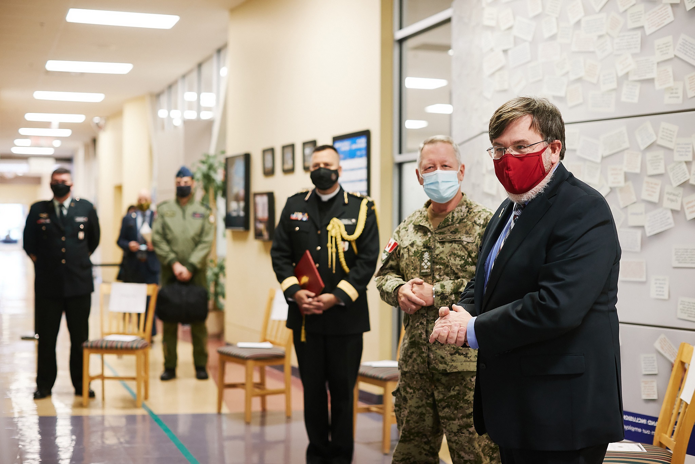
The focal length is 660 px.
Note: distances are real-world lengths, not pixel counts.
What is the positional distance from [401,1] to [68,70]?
801 cm

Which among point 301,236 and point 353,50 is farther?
point 353,50

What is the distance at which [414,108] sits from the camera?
539 cm

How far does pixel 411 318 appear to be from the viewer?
2.86m

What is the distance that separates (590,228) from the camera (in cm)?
169

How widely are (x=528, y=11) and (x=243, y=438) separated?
10.6 feet

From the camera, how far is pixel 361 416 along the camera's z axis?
201 inches

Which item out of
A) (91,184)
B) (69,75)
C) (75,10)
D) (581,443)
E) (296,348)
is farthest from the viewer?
(91,184)

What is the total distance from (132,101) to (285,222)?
480 inches

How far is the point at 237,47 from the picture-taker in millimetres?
8047

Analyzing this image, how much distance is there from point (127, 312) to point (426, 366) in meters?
3.81

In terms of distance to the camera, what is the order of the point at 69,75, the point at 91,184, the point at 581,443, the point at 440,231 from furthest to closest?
the point at 91,184, the point at 69,75, the point at 440,231, the point at 581,443

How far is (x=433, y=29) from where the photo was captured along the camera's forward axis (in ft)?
17.0

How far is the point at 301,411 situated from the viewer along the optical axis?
17.1 feet

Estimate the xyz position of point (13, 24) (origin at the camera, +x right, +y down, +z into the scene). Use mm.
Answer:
(-4341, -2687, 8586)

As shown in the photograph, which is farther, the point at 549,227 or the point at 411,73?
the point at 411,73

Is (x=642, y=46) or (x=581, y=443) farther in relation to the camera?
(x=642, y=46)

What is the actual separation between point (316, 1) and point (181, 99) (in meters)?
6.56

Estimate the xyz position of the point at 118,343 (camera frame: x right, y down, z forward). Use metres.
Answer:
(-1.81, 0.88, 5.23)

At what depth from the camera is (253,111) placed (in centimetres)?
770

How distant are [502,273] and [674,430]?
154 centimetres

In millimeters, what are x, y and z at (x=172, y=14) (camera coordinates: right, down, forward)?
(-2219, -2756, 8406)

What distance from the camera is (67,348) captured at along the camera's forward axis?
7852 mm
